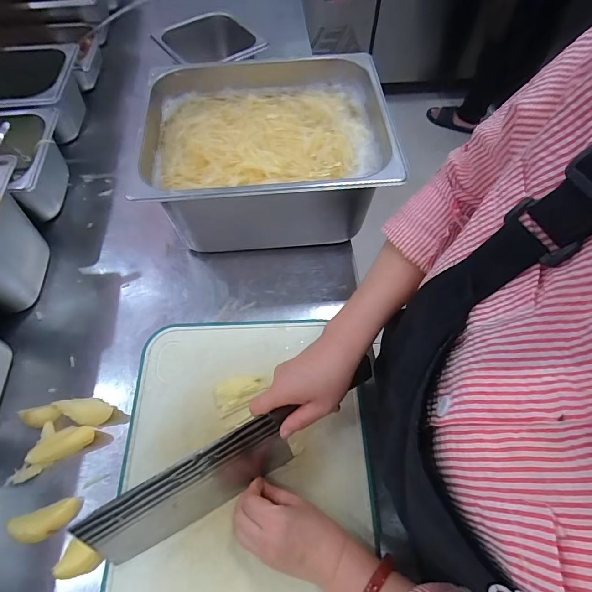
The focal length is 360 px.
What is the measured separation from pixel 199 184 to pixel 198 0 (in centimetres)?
76.4

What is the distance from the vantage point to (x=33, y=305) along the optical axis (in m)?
0.492

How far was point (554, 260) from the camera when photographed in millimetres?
189

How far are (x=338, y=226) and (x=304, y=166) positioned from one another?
0.092 metres

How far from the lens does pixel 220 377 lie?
0.442 metres

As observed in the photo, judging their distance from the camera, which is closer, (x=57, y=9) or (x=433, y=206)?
(x=433, y=206)

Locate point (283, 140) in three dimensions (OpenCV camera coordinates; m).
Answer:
(-0.019, -0.216, 0.507)

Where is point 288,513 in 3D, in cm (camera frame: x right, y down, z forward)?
(-0.8, 20.0, 32.9)

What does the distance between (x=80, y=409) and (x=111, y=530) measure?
0.152m

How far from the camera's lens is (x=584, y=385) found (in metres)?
0.157

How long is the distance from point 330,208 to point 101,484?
41.6 centimetres

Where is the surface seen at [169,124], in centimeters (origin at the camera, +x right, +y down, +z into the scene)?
(-18.1, -24.3, 51.2)

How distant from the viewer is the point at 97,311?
499 millimetres

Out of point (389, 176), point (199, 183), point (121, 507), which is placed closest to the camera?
point (121, 507)

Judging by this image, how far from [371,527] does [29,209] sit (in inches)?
23.90

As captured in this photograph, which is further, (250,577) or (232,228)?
(232,228)

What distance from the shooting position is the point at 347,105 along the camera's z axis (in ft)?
1.822

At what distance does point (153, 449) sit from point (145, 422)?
0.033 meters

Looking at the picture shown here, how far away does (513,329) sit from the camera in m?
0.186

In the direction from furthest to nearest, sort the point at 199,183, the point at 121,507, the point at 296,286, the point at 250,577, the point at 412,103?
the point at 412,103, the point at 296,286, the point at 199,183, the point at 250,577, the point at 121,507

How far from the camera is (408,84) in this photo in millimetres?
2008

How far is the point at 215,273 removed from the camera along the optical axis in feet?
1.737

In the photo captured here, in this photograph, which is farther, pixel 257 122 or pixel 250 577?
pixel 257 122
